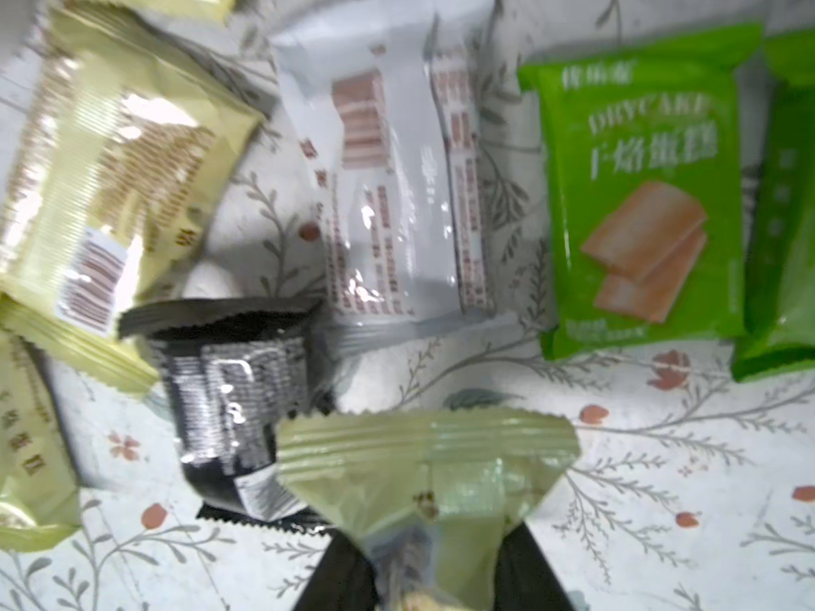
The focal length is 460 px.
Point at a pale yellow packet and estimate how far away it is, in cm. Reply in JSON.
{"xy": [135, 132], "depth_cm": 11.3}
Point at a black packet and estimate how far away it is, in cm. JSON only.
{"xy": [236, 357], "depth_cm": 10.6}
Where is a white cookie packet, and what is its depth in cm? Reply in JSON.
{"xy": [378, 55], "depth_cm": 10.7}
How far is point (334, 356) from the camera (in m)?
0.126
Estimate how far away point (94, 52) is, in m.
0.109
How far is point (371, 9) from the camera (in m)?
0.106
